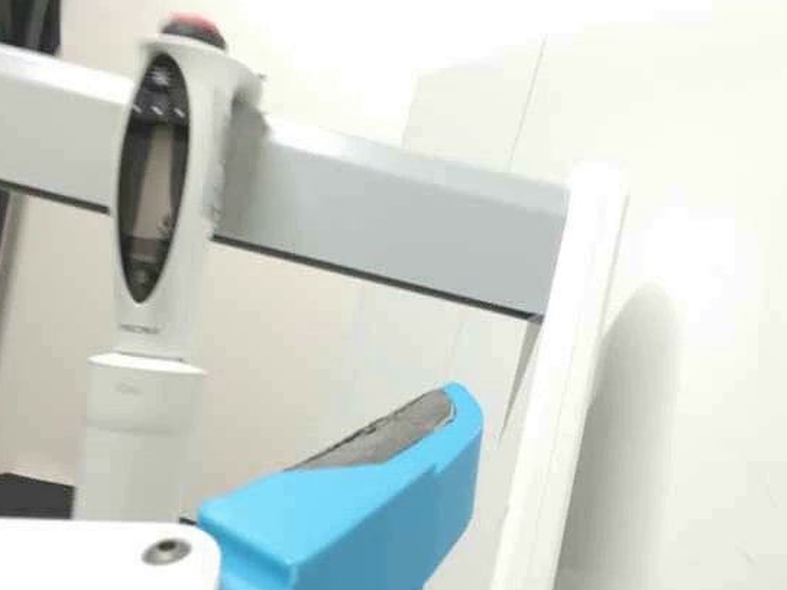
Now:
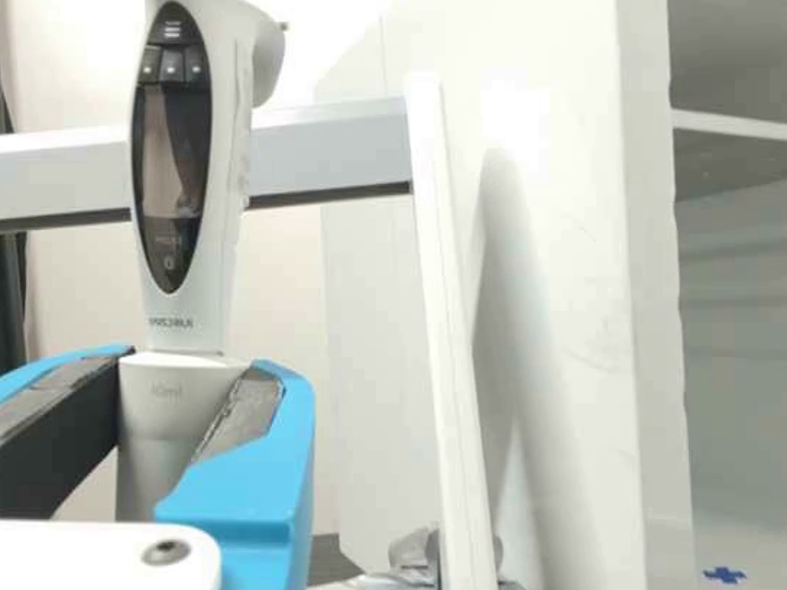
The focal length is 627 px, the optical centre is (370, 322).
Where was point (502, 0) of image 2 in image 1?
[747, 104]
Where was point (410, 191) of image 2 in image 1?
[532, 318]
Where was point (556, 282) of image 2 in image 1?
[686, 522]
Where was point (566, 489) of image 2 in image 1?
out of view
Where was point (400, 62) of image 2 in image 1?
[550, 109]
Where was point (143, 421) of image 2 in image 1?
moved
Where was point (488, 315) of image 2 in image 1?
hidden
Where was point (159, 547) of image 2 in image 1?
on the gripper
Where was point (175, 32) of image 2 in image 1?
moved
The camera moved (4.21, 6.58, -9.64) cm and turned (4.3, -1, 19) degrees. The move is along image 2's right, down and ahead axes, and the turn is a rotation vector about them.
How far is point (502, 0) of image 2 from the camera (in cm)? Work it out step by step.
Same point in image 1: (747, 104)
Lens distortion: small
With the camera's turn undone = (747, 104) rotated by (-4.3, 1, -19) degrees = (668, 44)
Disparity in x = 668 - 502 = 166 px
Pixels from centre = 668 - 370 = 298 px
Depth = (focal length * move right - pixels from centre * move ahead) / disparity = (627 * 4.21 - 298 * (-9.64)) / 166 = (2639.67 - (-2872.72)) / 166 = 5512.39 / 166 = 33.2 cm
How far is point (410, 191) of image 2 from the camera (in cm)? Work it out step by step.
Same point in image 1: (532, 318)
Lens distortion: small
With the camera's turn undone = (532, 318) rotated by (-4.3, 1, -19) degrees = (541, 310)
Disparity in x = 541 - 410 = 131 px
Pixels from centre = 541 - 370 = 171 px
Depth = (focal length * move right - pixels from centre * move ahead) / disparity = (627 * 4.21 - 171 * (-9.64)) / 131 = (2639.67 - (-1648.44)) / 131 = 4288.11 / 131 = 32.7 cm
